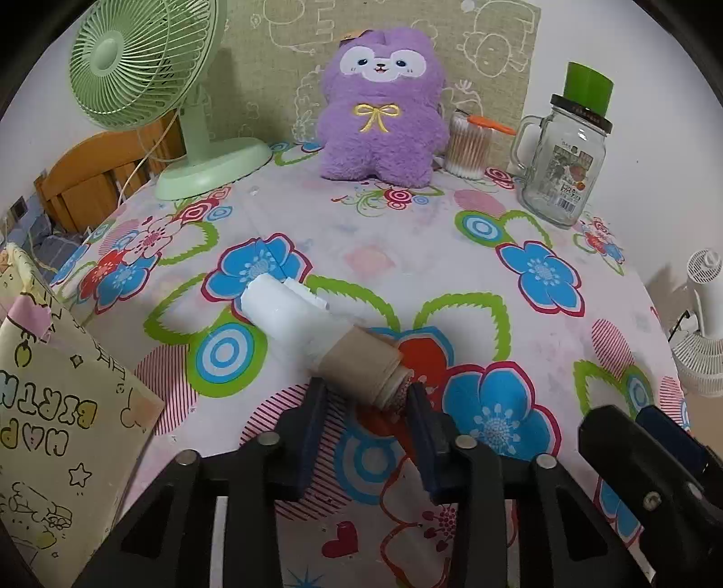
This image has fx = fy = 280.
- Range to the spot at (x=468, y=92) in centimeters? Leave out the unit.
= 24.5
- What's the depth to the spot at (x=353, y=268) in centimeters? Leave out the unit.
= 16.9
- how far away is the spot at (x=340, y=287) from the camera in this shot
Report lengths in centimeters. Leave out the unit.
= 15.9
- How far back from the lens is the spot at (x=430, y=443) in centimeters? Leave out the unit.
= 7.8
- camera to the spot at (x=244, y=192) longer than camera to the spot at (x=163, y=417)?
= yes
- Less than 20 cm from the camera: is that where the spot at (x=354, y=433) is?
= yes
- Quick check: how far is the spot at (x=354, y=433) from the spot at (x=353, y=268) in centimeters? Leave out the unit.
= 9.8
